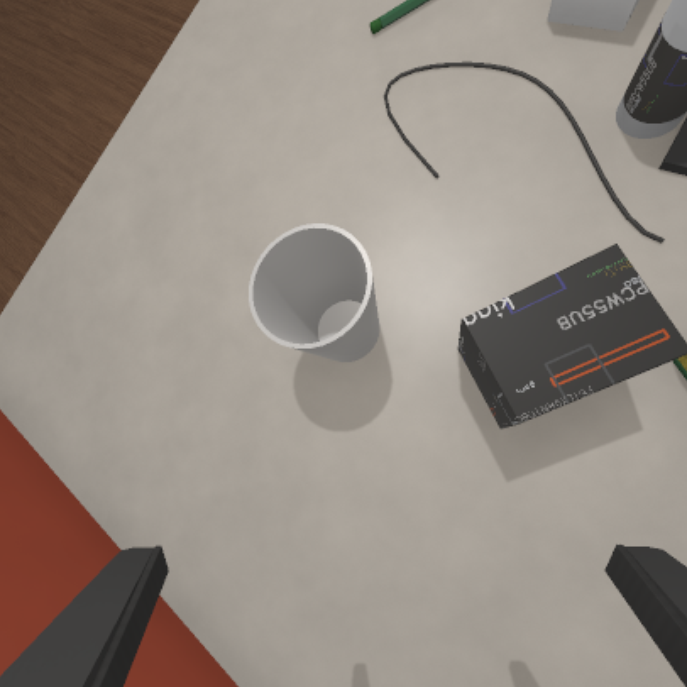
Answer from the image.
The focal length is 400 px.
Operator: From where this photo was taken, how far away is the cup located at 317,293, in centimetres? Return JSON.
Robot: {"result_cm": 33.2}
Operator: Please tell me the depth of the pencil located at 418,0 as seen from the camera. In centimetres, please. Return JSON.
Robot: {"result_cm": 40.4}
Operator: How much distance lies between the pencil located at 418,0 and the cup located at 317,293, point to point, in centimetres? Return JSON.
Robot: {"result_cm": 28.9}
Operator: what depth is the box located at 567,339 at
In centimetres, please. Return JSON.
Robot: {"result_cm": 23.2}
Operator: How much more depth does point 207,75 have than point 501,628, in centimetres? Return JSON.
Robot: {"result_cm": 19.0}
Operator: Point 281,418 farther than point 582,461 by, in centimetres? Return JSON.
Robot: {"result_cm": 6.0}
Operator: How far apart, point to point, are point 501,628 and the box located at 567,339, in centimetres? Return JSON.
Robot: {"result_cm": 20.5}
